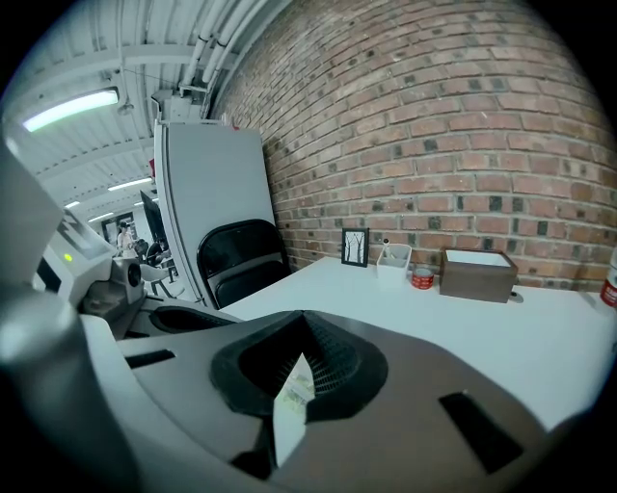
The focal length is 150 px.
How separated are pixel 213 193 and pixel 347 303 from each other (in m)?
0.695

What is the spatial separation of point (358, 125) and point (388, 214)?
34.1 centimetres

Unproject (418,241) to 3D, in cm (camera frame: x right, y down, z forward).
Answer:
(36.8, -0.4, 41.2)

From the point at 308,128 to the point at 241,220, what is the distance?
0.546 meters

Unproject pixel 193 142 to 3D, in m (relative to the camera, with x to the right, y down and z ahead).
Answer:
(-0.512, -0.448, 0.477)

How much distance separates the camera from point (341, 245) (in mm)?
641

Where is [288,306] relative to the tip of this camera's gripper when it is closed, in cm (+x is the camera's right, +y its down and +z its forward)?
(-4.6, 13.0, 28.4)

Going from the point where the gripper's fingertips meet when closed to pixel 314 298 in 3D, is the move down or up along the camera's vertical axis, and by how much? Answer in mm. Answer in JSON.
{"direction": "down", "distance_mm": 113}

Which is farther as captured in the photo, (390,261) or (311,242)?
(311,242)

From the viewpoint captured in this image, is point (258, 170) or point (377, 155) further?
point (258, 170)

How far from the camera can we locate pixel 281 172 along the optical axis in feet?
2.548

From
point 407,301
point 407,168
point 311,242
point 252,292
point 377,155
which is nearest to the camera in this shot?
point 407,301

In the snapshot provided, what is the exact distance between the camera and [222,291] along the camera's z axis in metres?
0.579

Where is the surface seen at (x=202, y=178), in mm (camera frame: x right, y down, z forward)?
(-465, -285, 537)

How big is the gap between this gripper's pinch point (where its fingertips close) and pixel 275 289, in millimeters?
414

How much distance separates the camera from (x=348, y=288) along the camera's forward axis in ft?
1.407

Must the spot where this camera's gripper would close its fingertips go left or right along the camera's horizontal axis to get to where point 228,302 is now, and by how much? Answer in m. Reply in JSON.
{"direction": "left", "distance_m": 0.352}

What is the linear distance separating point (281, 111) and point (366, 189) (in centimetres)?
66.4

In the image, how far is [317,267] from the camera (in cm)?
61.8

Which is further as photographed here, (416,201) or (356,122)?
(356,122)

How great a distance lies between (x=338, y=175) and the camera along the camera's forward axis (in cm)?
55.1

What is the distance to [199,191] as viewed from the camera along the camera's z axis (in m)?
0.533

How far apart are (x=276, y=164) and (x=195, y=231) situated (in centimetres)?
57.3

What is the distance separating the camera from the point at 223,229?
0.586 meters

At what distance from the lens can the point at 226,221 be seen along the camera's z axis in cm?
63.0

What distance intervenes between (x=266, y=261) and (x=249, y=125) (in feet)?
3.307

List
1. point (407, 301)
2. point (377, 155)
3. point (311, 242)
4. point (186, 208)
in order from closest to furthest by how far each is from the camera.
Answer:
1. point (407, 301)
2. point (377, 155)
3. point (186, 208)
4. point (311, 242)
